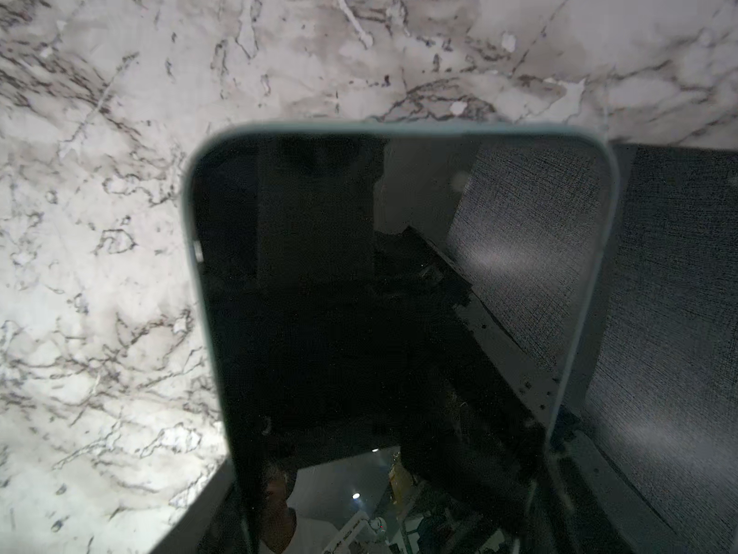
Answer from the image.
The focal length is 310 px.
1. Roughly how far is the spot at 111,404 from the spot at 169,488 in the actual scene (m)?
~0.039 m.
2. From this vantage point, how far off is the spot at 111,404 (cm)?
~12.1 cm.
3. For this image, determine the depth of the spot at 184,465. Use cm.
~12.4 cm.
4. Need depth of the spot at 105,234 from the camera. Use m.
~0.111 m.
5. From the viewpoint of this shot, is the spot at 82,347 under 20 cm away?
Yes.
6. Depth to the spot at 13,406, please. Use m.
~0.123 m.
